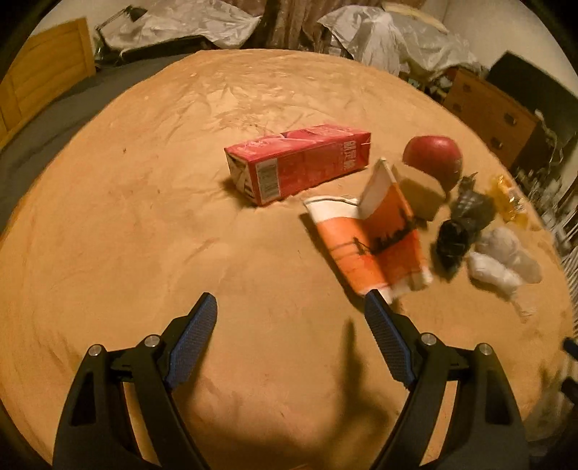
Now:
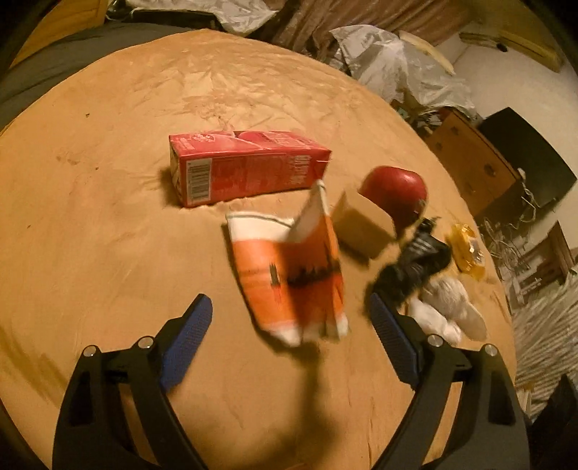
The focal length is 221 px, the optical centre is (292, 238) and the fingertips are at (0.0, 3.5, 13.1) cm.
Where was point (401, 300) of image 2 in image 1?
[462, 254]
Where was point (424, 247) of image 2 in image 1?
[470, 202]
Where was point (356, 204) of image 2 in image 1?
[406, 174]
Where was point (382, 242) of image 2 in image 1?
[435, 204]
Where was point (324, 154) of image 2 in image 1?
[365, 137]
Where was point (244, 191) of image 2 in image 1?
[307, 182]
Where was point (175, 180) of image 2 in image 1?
[240, 186]
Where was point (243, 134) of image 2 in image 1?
[290, 134]
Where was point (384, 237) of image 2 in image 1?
[437, 199]
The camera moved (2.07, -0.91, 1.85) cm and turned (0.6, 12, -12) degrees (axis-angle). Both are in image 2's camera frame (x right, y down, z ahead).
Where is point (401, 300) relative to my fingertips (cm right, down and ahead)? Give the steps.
In image 1: (462, 254)
Lens distortion: too large to triangulate
Depth ≈ 16.1 cm
Right of the camera ≈ 9.0 cm
Down from the camera ≈ 5.1 cm
From the fingertips = (right, down, depth) - fingertips = (9.0, 5.1, 16.1) - (0.0, 3.5, 13.1) = (9.0, 1.6, 3.0) cm
Between the fingers? no
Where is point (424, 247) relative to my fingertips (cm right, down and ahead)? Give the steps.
In image 1: (470, 202)
Lens distortion: too large to triangulate
Depth ≈ 18.3 cm
Right of the camera ≈ 12.5 cm
Down from the camera ≈ 0.8 cm
From the fingertips = (right, down, depth) - fingertips = (12.5, 0.8, 18.3) - (0.0, 3.5, 13.1) = (12.5, -2.7, 5.2) cm
Between the fingers? no
